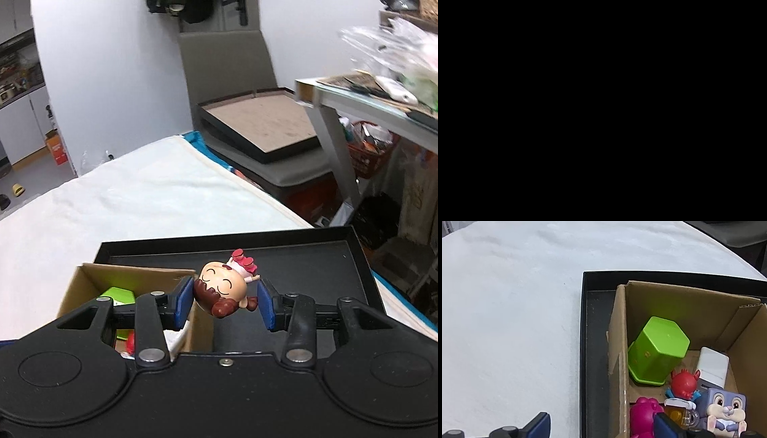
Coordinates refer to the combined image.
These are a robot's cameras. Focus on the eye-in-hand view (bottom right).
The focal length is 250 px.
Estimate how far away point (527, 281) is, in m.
0.378
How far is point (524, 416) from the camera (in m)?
0.259
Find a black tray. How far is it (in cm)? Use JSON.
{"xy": [595, 368], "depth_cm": 28.9}
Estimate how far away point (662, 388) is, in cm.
26.5
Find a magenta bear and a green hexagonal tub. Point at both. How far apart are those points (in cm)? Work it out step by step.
Magenta bear: at (644, 429), depth ≈ 21.4 cm
Green hexagonal tub: at (656, 348), depth ≈ 22.4 cm
Difference across the image ≈ 7.3 cm
Depth difference = 22.4 - 21.4 = 1.0 cm
Total distance = √(difference across the image² + depth difference²) = √(7.3² + 1.0²) = 7.4 cm
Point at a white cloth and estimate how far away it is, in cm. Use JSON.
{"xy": [471, 301], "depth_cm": 35.6}
